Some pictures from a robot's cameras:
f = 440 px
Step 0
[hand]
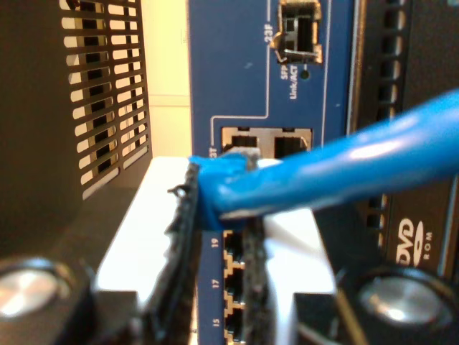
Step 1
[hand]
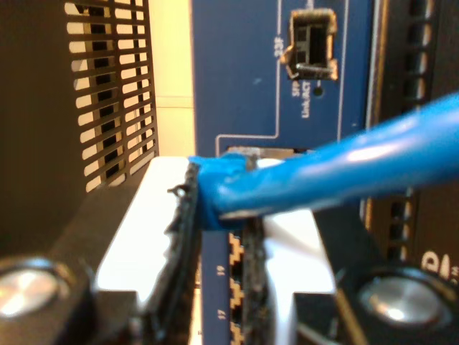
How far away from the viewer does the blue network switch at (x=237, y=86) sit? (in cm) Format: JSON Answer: {"value_cm": 11.3}
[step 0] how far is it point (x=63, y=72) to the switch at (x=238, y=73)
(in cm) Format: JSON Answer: {"value_cm": 26.3}
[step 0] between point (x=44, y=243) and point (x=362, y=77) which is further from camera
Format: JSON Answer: {"value": "point (x=44, y=243)"}
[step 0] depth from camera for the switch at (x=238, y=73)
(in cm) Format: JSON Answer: {"value_cm": 12.3}
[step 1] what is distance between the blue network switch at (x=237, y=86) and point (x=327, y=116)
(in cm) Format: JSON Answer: {"value_cm": 2.5}
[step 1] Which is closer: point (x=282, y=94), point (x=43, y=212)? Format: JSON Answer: {"value": "point (x=282, y=94)"}
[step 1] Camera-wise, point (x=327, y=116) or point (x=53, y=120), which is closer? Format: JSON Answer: {"value": "point (x=327, y=116)"}
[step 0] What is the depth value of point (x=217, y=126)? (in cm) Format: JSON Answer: {"value_cm": 12.9}
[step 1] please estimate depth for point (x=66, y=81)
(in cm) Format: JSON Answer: {"value_cm": 33.5}
